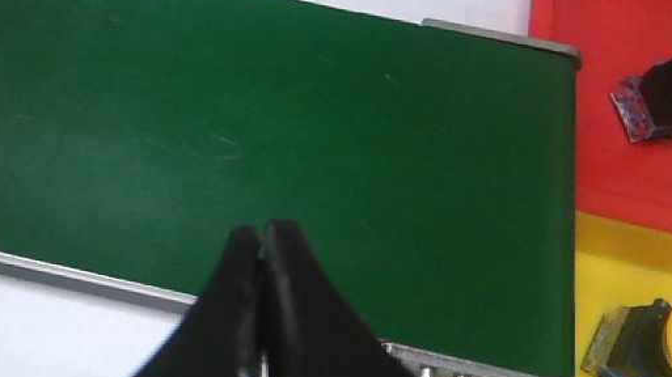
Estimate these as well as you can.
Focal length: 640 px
To reach the yellow tray at (x=630, y=265), the hand has to go right.
Measured along the approach axis, the fingertips are short of the yellow tray at (x=630, y=265) by 18.9 cm.
